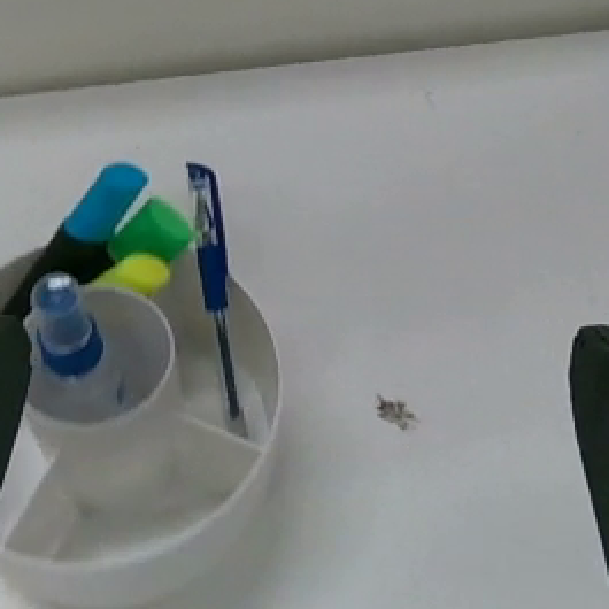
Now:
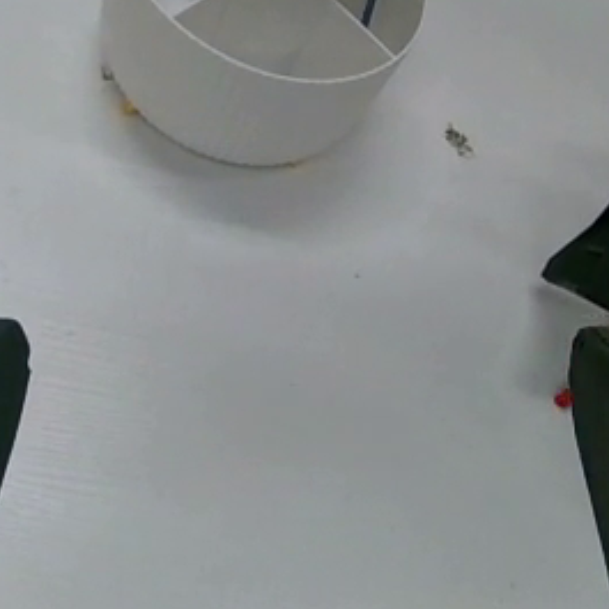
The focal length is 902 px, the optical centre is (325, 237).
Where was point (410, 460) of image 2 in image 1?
out of view
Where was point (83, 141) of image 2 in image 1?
out of view
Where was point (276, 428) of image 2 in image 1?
out of view
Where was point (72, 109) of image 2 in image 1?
out of view
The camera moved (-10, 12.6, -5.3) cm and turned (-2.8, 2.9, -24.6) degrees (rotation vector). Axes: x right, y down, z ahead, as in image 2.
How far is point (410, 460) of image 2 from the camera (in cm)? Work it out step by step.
Same point in image 1: out of view, so can't triangulate
Depth by eye ≈ 42.0 cm
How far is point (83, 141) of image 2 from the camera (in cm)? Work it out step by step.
Same point in image 1: out of view, so can't triangulate
Depth by eye ≈ 43.9 cm
